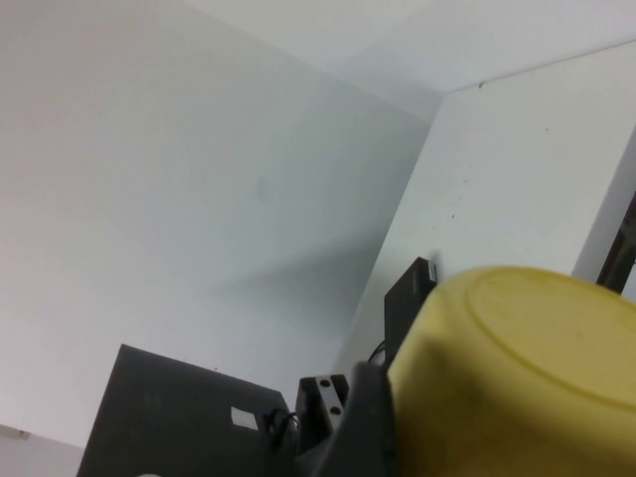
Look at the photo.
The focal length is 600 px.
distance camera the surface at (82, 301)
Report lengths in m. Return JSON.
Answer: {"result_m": 1.145}
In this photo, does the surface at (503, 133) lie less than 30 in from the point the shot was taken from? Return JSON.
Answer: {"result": false}
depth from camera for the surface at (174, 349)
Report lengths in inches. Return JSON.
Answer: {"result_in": 47.7}
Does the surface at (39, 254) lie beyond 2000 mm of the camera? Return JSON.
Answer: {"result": false}
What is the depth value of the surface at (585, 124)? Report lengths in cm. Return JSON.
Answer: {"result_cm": 73.0}
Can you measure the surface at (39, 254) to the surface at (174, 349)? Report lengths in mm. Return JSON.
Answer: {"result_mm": 312}
